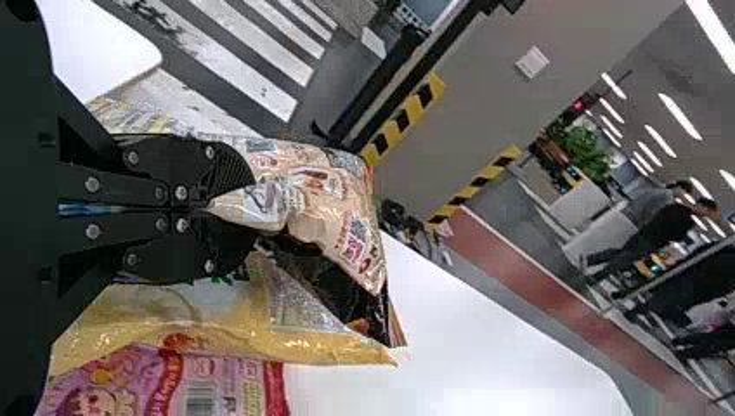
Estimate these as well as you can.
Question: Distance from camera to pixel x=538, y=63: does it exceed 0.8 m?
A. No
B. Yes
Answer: B

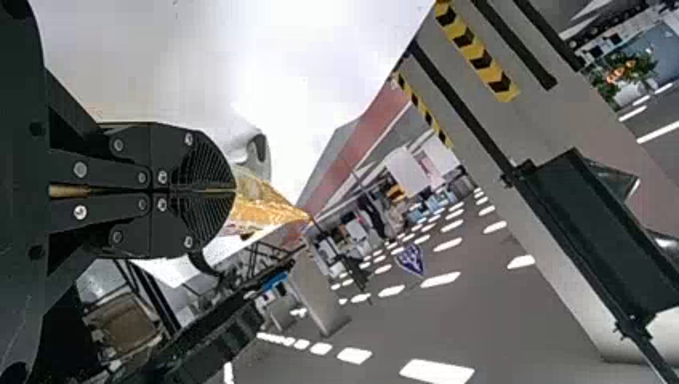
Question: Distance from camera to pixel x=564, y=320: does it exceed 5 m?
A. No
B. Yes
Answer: A

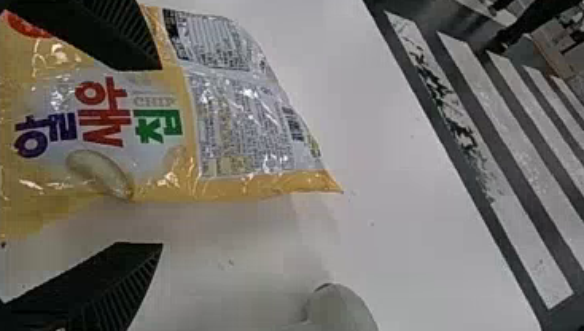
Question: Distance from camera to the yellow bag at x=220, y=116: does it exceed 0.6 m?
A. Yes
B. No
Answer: B

